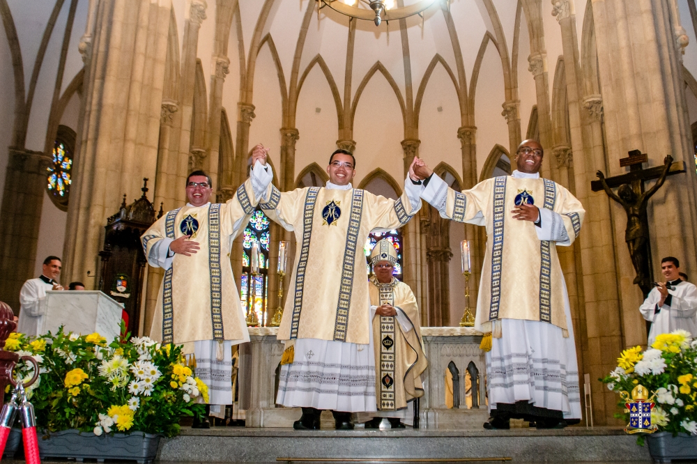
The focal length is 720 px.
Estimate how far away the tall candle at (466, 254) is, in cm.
857.8
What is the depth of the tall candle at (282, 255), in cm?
859.4
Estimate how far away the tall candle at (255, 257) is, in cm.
871.9
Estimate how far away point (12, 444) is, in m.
4.05
